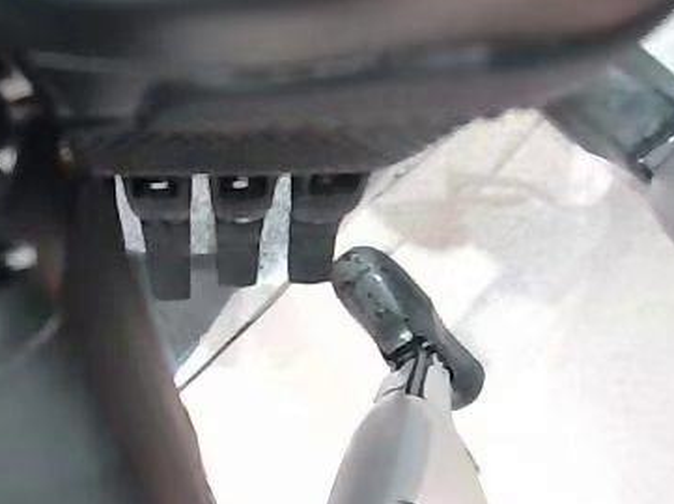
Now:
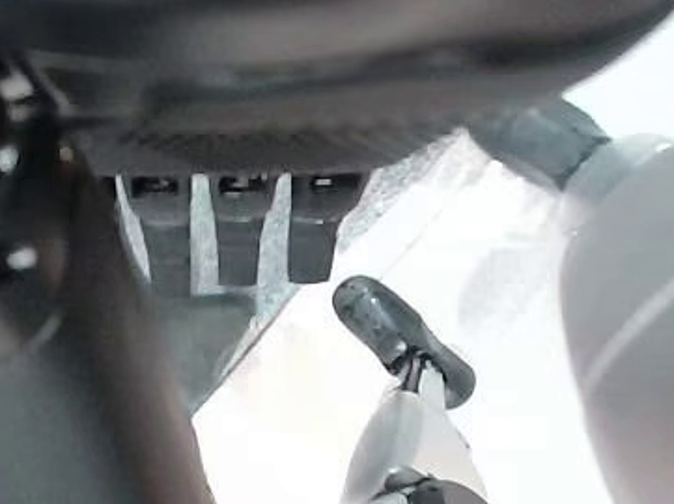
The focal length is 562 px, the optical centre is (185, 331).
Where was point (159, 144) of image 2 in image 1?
on the gripper
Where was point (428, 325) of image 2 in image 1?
[437, 311]
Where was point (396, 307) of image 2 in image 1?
[404, 287]
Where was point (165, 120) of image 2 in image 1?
on the gripper
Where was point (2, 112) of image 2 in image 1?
on the gripper
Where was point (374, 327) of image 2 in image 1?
[376, 310]
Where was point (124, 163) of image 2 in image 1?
on the gripper
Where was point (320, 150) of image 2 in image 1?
on the gripper
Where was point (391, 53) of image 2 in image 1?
on the gripper
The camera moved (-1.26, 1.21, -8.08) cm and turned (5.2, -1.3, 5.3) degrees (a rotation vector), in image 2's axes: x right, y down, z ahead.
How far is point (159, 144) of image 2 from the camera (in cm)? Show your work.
In image 1: it moves with the camera, so can't triangulate
Depth by eye ≈ 6.8 cm
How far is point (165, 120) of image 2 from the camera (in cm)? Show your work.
In image 1: it moves with the camera, so can't triangulate
Depth by eye ≈ 5.9 cm
